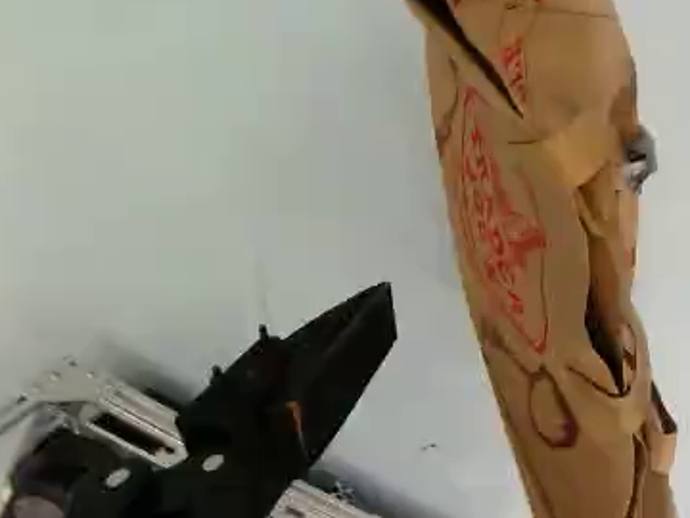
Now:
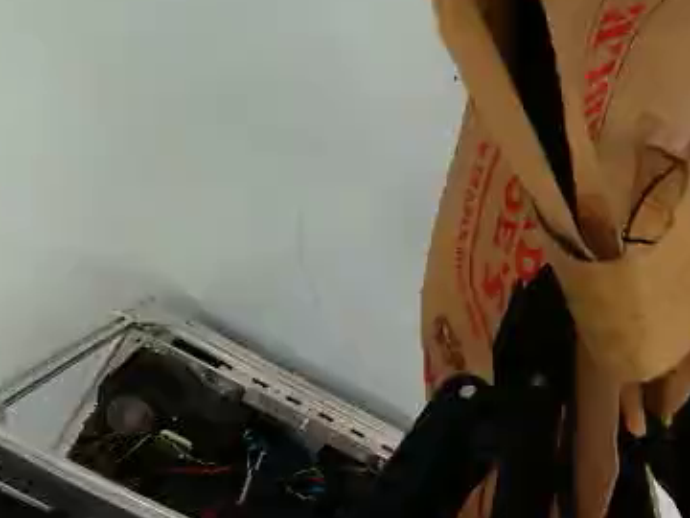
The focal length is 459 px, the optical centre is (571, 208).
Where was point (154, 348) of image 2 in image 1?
[72, 428]
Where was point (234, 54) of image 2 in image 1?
[155, 33]
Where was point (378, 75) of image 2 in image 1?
[353, 64]
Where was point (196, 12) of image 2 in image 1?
out of view
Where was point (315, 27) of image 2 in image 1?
out of view
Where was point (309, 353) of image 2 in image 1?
hidden
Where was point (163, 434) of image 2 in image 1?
out of view
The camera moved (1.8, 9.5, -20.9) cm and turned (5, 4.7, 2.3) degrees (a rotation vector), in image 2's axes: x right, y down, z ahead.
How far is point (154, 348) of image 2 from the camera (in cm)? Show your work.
Same point in image 1: (72, 428)
Lens distortion: too large to triangulate
Depth ≈ 58.5 cm
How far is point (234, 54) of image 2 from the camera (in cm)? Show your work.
Same point in image 1: (155, 33)
Lens distortion: too large to triangulate
Depth ≈ 61.6 cm
